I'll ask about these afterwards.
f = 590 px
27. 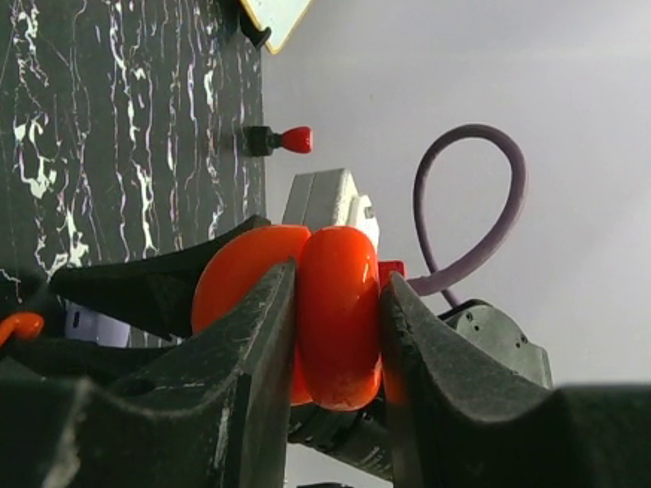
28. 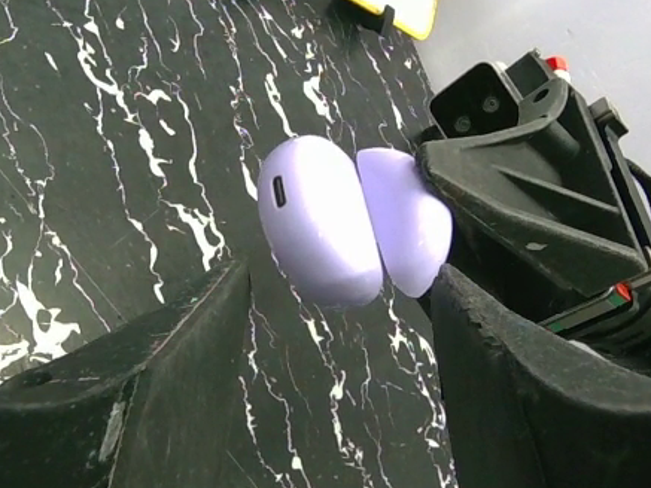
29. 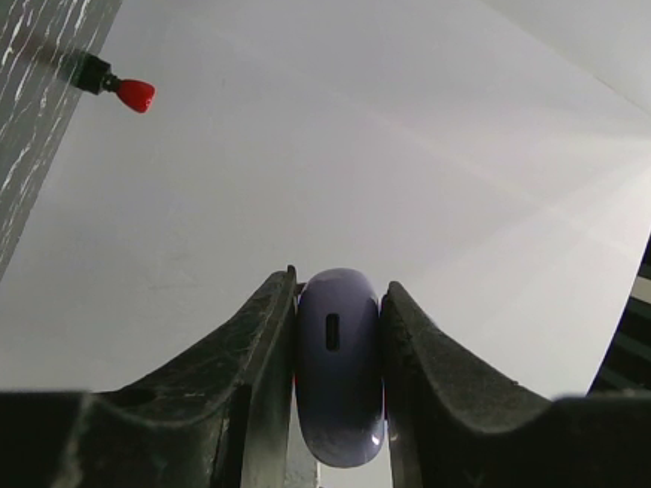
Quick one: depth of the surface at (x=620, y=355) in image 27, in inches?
32.4

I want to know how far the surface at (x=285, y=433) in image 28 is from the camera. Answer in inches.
12.8

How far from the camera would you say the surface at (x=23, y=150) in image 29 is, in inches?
19.2

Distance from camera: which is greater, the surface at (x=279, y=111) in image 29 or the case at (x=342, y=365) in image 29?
surface at (x=279, y=111) in image 29

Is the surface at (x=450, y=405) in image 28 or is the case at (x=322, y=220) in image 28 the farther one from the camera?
case at (x=322, y=220) in image 28

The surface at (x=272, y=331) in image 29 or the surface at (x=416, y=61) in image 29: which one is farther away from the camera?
surface at (x=416, y=61) in image 29

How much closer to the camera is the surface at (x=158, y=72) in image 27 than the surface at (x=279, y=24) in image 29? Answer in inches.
13.1

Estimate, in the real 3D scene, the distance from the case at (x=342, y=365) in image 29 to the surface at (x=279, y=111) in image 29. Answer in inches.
29.9

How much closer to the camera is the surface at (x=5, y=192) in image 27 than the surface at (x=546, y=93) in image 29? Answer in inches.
25.4

